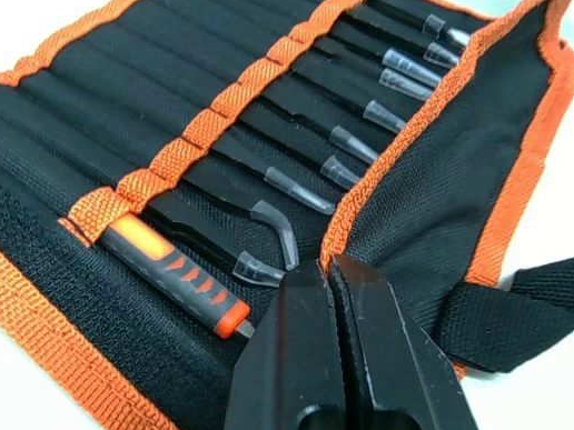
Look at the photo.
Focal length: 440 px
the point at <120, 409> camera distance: 0.087 m
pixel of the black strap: <526, 301>
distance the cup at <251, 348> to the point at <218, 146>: can't see any cup
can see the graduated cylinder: no
